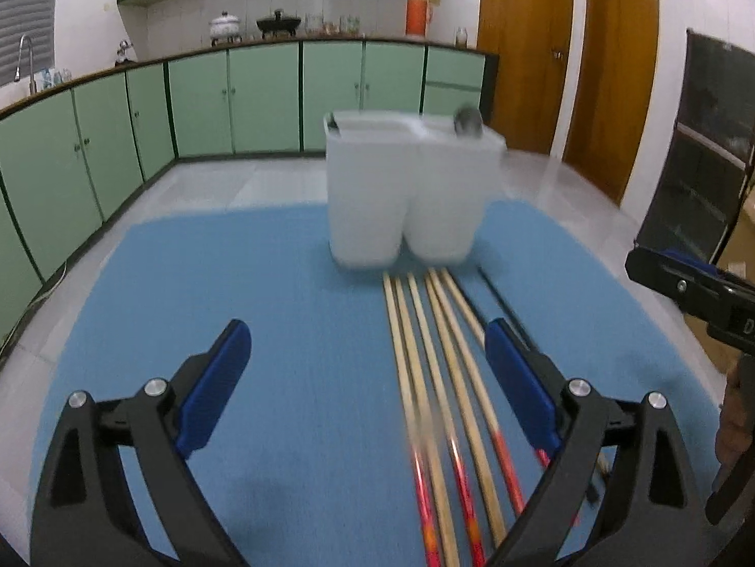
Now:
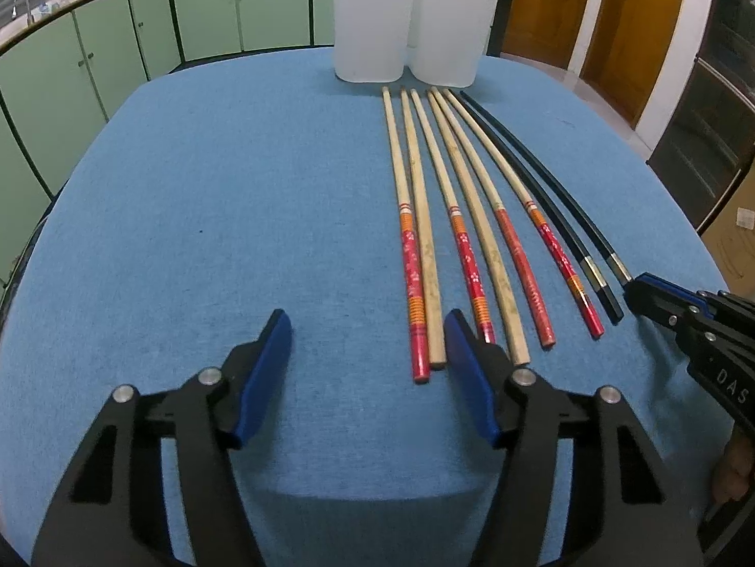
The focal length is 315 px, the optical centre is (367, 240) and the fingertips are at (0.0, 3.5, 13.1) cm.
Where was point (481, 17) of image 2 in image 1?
[481, 187]
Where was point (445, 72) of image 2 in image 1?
[442, 247]
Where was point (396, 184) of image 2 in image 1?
[406, 423]
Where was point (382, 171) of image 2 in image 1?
[390, 400]
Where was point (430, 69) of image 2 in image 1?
[427, 246]
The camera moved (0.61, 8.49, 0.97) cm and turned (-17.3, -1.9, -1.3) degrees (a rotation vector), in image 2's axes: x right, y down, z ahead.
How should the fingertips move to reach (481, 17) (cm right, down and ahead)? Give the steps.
Match in image 1: (481, 187)
Lens distortion: too large to triangulate
Depth by eye ≈ 21.7 cm
Right of the camera ≈ 10.1 cm
Down from the camera ≈ -20.0 cm
Offset = (right, down, depth) - fingertips = (10.1, -20.0, 21.7) - (0.0, 3.5, 13.1) = (10.1, -23.5, 8.6) cm
Between the fingers? no
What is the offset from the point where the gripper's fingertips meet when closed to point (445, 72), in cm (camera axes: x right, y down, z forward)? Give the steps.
Match in image 1: (442, 247)
Lens distortion: too large to triangulate
Depth by eye ≈ 26.6 cm
Right of the camera ≈ 7.4 cm
Down from the camera ≈ -16.2 cm
Offset = (right, down, depth) - fingertips = (7.4, -16.2, 26.6) - (0.0, 3.5, 13.1) = (7.4, -19.7, 13.5) cm
Between the fingers? no
